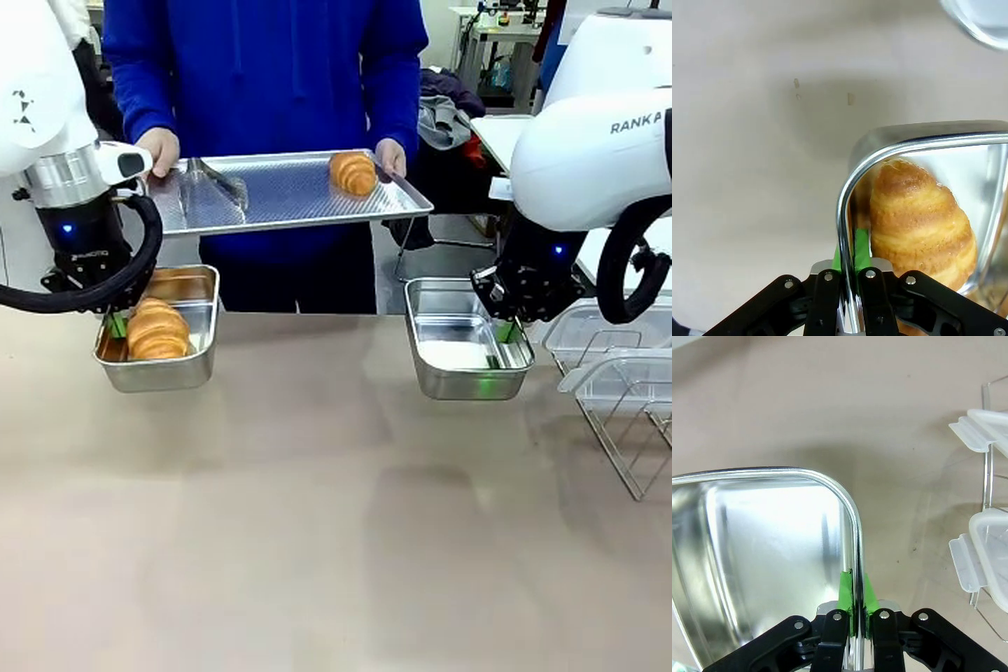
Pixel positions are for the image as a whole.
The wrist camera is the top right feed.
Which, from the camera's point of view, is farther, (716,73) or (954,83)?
(954,83)

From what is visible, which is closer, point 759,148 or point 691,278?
point 759,148

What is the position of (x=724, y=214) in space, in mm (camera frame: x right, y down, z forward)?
(-148, 59, 300)

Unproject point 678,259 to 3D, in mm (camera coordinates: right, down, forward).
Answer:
(-253, 142, 324)

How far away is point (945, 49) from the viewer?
0.818 feet

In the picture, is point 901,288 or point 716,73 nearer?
point 901,288

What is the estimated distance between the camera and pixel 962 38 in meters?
0.245

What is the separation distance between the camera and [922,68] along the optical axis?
0.256m

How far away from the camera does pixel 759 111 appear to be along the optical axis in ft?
0.849

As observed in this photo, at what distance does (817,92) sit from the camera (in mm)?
257

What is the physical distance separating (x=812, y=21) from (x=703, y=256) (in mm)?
341

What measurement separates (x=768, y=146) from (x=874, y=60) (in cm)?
14.8

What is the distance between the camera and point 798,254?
13.05 inches

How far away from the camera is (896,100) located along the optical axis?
0.876 ft

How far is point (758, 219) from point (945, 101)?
269 mm

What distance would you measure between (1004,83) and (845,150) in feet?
0.734

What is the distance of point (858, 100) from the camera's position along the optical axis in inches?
10.37

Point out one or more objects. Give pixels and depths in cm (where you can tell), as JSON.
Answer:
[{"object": "croissant", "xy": [920, 220]}, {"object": "tin wall", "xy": [958, 136], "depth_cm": 10.1}]
